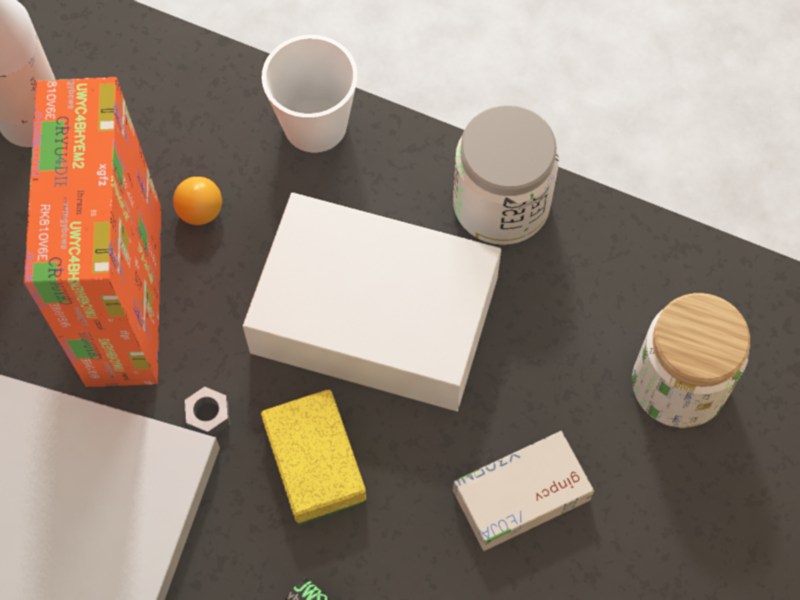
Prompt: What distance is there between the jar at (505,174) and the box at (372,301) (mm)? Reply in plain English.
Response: Estimated: 142 mm.

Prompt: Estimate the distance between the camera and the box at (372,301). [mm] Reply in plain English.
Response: Depth: 1155 mm.

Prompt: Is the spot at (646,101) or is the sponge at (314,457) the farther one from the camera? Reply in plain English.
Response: Looks like the spot at (646,101).

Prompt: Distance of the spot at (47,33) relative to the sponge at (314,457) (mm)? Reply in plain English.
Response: Roughly 472 mm.

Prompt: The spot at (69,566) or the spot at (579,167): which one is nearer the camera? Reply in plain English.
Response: The spot at (69,566) is closer.

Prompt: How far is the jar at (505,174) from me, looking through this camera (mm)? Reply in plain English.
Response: The depth is 1152 mm.

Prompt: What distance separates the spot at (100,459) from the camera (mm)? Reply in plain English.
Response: Roughly 1141 mm from the viewpoint.

